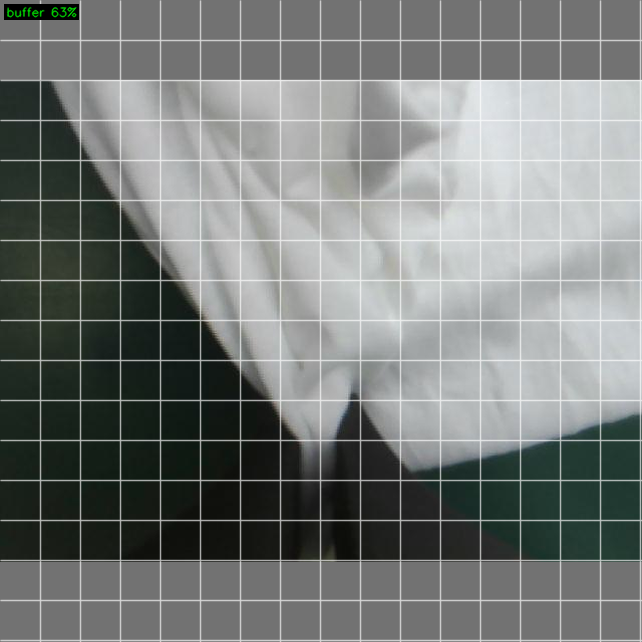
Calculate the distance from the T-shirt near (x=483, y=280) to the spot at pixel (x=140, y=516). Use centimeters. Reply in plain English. It comes to 9.5 centimetres.
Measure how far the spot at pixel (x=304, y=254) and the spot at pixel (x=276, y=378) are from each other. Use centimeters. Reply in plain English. Somewhere around 2.6 centimetres.
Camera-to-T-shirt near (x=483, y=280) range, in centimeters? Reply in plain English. Around 10.4 centimetres.
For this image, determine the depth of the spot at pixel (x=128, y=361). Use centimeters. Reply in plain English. The spot at pixel (x=128, y=361) sits about 10.6 centimetres away.
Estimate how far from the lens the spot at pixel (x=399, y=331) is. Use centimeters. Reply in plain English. About 10.4 centimetres.
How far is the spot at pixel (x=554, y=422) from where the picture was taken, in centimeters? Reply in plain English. It's roughly 11.3 centimetres from the lens.
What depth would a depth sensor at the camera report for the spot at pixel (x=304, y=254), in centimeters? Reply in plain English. About 10.0 centimetres.
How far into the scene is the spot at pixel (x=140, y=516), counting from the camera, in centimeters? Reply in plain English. The spot at pixel (x=140, y=516) sits about 11.8 centimetres away.
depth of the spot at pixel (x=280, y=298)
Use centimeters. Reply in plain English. 10.1 centimetres.
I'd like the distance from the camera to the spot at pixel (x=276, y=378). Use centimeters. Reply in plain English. That's 10.0 centimetres.
